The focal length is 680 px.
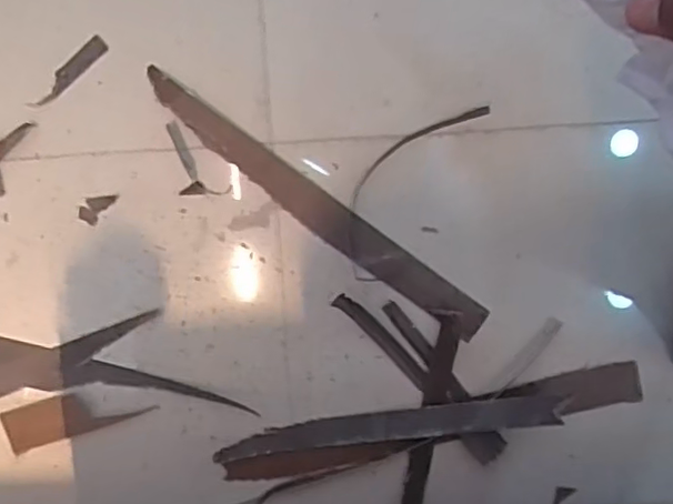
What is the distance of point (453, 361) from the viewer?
0.70 metres

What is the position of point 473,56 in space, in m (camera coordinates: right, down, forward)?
(0.130, -0.185, 0.646)

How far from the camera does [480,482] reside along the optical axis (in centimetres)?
70.8

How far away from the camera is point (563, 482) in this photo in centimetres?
72.5

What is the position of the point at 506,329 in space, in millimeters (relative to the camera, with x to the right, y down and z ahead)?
(174, 79, 697)

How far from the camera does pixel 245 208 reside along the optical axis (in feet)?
2.20

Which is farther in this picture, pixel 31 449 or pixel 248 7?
pixel 31 449

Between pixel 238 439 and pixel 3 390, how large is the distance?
0.25 metres

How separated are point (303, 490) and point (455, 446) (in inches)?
6.54

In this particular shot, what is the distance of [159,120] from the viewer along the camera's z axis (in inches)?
26.22

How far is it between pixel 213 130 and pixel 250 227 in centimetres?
10.0

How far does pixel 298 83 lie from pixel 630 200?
34.5cm

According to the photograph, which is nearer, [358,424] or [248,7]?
[248,7]

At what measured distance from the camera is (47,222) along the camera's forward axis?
693mm

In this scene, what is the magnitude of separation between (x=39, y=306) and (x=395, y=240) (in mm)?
374

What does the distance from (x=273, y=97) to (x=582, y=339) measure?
0.39m

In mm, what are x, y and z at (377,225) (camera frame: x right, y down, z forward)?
(40, -26, 683)

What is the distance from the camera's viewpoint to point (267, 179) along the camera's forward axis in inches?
26.45

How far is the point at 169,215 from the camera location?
26.88 inches

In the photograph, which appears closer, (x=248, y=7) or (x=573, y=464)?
(x=248, y=7)

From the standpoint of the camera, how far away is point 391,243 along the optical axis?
26.97 inches
